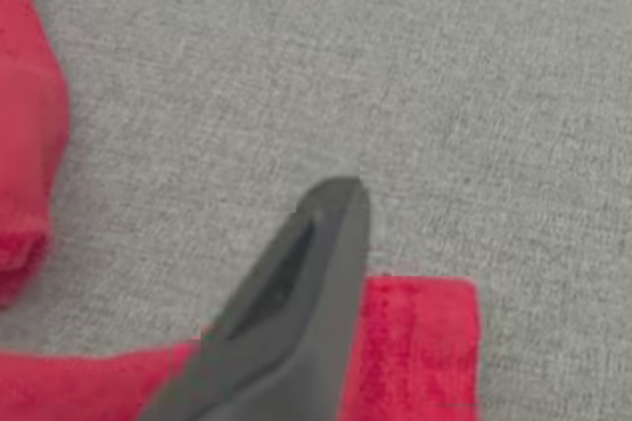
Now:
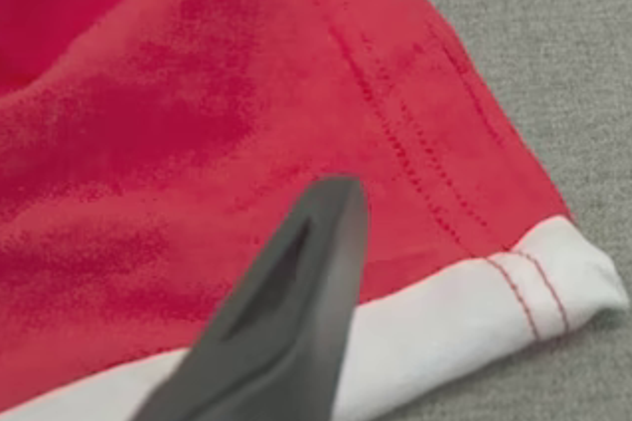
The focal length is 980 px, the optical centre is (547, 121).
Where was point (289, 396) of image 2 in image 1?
on the gripper
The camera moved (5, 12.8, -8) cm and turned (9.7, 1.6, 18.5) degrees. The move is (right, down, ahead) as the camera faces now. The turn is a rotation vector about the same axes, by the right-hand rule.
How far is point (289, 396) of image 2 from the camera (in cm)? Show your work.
Match in image 1: it moves with the camera, so can't triangulate
Depth by eye ≈ 8.5 cm
